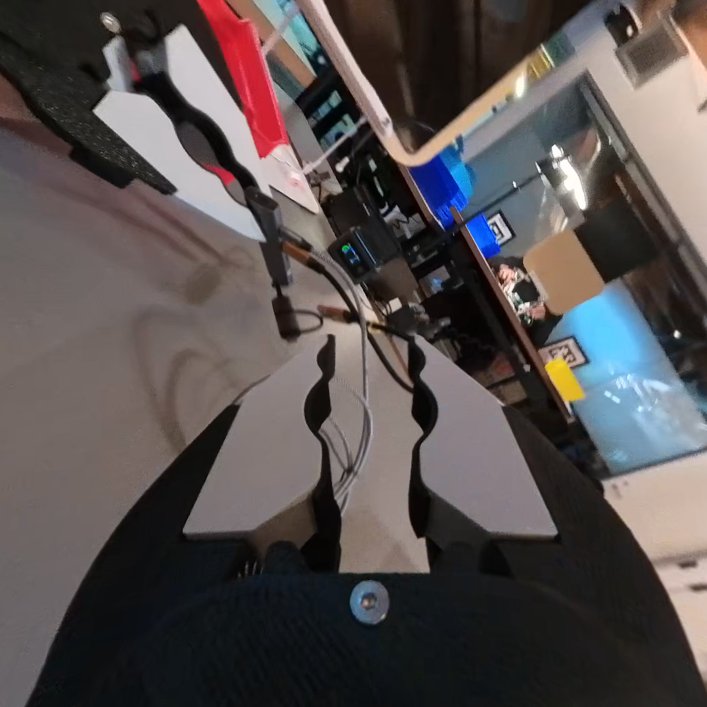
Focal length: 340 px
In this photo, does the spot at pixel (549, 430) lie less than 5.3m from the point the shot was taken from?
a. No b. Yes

b

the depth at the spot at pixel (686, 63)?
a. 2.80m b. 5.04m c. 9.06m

a

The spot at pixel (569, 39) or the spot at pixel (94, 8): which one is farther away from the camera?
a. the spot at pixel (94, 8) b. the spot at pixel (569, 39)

b

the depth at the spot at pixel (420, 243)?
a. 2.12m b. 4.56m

a

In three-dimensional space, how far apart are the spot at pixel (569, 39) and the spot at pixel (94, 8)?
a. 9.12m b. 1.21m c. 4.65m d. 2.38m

c

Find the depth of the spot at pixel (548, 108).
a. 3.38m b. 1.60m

a

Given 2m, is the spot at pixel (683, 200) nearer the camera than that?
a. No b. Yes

a

